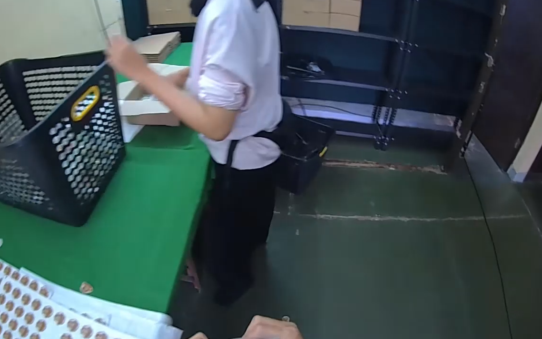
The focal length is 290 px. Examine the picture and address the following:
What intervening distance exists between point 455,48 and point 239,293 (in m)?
2.096

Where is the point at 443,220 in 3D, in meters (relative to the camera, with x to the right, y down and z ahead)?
(1.156, 0.349, 1.681)

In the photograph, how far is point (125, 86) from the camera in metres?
1.072

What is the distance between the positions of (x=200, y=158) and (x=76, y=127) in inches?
15.81

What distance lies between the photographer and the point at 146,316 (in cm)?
50.7

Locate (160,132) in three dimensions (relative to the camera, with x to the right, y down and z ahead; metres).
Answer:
(-0.394, -0.132, 0.989)

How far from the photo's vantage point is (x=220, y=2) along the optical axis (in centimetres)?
50.7

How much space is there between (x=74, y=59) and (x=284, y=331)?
0.913 meters

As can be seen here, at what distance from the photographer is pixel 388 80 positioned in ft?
6.353

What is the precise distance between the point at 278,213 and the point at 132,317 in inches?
50.98

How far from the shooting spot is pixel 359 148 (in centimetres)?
213.4

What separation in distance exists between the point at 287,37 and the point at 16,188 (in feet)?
5.928

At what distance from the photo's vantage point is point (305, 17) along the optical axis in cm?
168.6

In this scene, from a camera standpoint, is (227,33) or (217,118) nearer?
(227,33)

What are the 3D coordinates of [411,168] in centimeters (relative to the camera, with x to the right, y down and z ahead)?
(112.0, 0.4, 213.5)

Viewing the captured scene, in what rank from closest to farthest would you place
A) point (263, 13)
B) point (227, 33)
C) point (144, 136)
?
point (227, 33) < point (263, 13) < point (144, 136)

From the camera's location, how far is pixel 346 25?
168.8cm

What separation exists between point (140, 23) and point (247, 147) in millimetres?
1475

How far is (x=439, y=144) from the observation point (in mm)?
2286

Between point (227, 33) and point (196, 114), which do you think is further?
point (196, 114)

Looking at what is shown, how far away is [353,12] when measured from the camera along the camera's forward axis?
5.315 ft

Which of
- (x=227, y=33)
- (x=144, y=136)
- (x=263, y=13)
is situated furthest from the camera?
(x=144, y=136)
